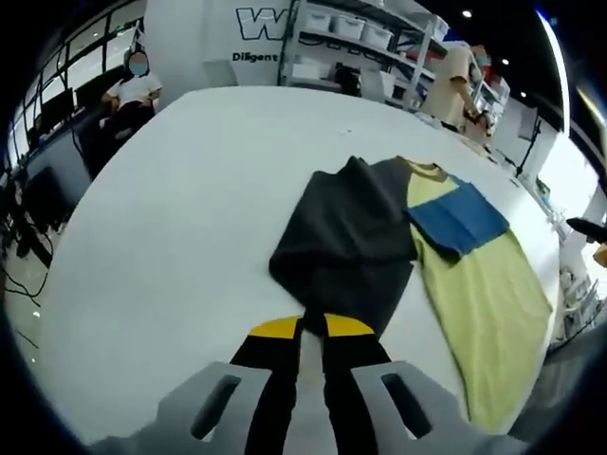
Between the surface at (411, 358) and the surface at (193, 133), the one more in the foreground is the surface at (411, 358).
The estimated depth of the surface at (365, 79) from the camera is 55.1in.
The surface at (331, 93) and the surface at (435, 229) differ in depth, and the closer of them is the surface at (435, 229).
The surface at (355, 303) has a depth from the camera of 5.1in.
From the lens, the surface at (167, 204) is about 6.8in away.
The distance separating the surface at (365, 79) and the surface at (411, 358) is roughly 77.7in.
